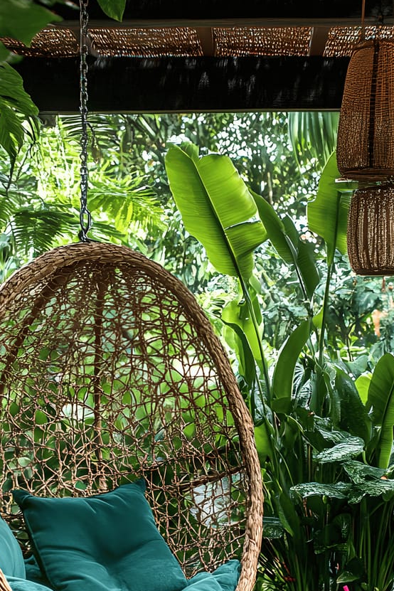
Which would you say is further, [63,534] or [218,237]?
[218,237]

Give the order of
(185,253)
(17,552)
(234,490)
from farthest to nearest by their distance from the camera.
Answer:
(185,253)
(234,490)
(17,552)

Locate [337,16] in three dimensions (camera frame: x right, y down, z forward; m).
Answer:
(0.43, -0.85, 3.10)

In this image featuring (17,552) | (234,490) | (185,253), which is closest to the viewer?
(17,552)

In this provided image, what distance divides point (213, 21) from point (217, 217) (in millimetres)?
942

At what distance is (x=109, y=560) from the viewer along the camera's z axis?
307cm

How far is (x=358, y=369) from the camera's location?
4.28 m

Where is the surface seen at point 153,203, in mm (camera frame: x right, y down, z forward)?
(-227, -473, 5080)

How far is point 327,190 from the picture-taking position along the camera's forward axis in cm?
400

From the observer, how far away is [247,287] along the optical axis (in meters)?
4.00

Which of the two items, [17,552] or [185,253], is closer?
[17,552]

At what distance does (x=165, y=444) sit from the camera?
11.6ft

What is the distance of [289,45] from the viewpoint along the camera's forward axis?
12.3ft

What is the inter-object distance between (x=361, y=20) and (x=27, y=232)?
52.9 inches

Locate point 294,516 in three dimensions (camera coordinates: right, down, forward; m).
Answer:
(0.38, 0.86, 3.77)

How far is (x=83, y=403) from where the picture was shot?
11.3ft

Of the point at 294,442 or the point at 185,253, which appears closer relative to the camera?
the point at 294,442

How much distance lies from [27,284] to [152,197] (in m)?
2.63

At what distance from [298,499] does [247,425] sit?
1028mm

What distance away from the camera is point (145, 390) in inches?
154

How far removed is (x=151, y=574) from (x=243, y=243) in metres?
1.44

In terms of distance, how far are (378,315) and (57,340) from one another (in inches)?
149

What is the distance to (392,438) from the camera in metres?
3.91
